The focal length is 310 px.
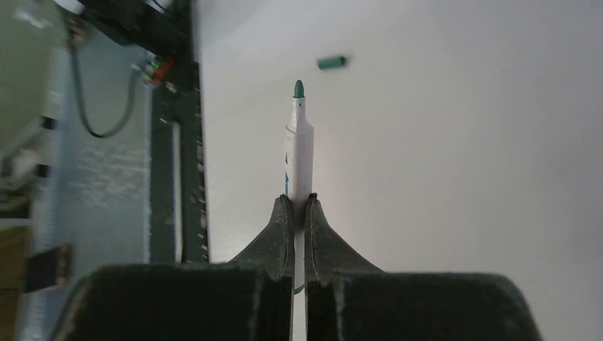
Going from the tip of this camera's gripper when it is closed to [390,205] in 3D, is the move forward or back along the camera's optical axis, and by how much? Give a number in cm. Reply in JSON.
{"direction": "forward", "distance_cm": 13.5}

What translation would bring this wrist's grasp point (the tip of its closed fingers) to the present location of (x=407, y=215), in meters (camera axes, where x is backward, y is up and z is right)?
(-0.125, -0.024, 0.095)

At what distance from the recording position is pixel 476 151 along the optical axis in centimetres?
25.6

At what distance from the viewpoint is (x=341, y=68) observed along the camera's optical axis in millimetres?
341

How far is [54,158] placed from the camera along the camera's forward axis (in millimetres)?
699

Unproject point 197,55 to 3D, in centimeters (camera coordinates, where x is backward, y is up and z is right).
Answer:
(-48.9, 18.4, -17.1)

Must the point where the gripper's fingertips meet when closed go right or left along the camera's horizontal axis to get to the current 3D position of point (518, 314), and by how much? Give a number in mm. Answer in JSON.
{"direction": "right", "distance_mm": 24}

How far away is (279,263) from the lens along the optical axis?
2.98 inches

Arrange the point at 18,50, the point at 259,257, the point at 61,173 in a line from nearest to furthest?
the point at 259,257 → the point at 61,173 → the point at 18,50

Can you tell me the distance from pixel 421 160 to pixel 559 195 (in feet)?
0.333

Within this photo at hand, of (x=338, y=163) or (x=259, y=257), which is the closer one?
(x=259, y=257)

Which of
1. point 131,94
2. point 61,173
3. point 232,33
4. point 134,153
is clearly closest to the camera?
point 232,33

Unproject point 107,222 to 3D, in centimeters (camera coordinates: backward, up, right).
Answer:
(-52.7, -8.9, -34.0)

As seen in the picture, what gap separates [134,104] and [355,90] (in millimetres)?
429

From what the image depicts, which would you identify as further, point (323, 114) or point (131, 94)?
point (131, 94)

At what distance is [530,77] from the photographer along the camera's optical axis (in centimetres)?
24.5

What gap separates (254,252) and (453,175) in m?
0.227

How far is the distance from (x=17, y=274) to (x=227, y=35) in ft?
2.377

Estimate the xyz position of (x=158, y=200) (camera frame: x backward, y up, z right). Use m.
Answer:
(-0.461, -0.045, -0.220)

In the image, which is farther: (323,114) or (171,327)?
(323,114)

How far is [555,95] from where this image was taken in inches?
9.21

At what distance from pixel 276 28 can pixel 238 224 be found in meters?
0.260

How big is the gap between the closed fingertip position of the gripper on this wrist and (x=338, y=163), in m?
0.177

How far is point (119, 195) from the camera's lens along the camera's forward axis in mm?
524

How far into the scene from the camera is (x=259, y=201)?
36.6cm

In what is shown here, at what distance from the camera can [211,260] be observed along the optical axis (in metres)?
0.388

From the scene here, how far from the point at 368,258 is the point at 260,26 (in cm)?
33.6
